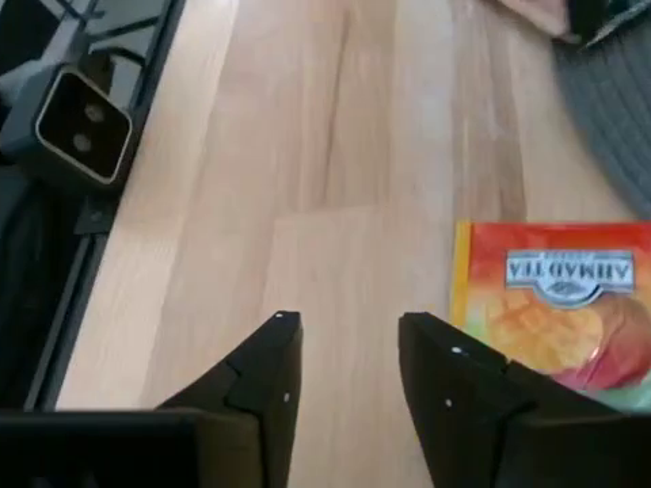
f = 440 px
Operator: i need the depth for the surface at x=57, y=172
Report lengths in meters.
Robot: Roughly 0.196 meters from the viewpoint.
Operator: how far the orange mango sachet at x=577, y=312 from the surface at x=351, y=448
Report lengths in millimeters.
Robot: Just about 79 millimeters.
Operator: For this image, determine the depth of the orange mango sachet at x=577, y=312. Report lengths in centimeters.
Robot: Maybe 13.0 centimeters.
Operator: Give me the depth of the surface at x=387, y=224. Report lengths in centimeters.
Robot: It's about 16.6 centimeters away.
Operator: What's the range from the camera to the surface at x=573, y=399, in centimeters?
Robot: Around 6.3 centimeters.
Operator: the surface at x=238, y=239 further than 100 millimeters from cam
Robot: Yes
